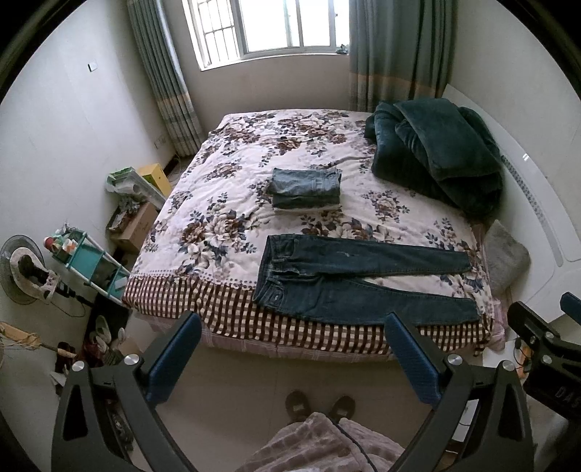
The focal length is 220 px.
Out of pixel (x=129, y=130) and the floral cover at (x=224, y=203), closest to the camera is the floral cover at (x=224, y=203).
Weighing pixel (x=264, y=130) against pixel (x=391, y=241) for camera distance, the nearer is pixel (x=391, y=241).
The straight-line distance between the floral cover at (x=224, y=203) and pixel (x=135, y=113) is 1.78 meters.
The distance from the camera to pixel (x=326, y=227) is 0.90 meters.
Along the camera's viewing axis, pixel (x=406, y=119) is 1.00 meters out.
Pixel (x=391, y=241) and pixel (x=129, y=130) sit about 2.40 meters from each other.
